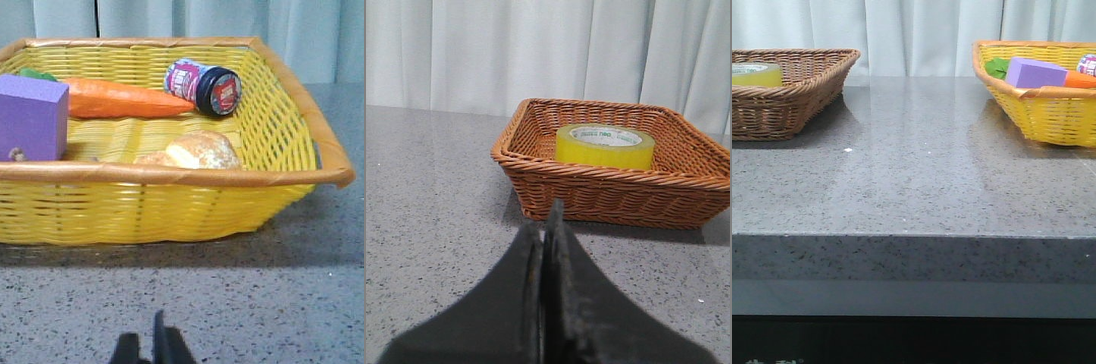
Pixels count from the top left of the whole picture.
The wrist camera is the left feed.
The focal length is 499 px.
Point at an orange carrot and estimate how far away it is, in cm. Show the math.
Pixel: (125, 98)
Endpoints: (128, 85), (128, 117)
Size in the image = 117 − 85 = 32 px
Real size ≈ 3.3 cm
Depth = focal length × real size ÷ size in the image = 499 × 3.3 ÷ 32 = 51.5 cm
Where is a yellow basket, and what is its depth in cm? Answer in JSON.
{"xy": [85, 203], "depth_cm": 27.1}
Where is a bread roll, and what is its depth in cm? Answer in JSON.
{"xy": [199, 151], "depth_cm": 30.4}
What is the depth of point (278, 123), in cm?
38.0
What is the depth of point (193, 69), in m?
0.518
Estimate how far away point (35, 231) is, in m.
0.292
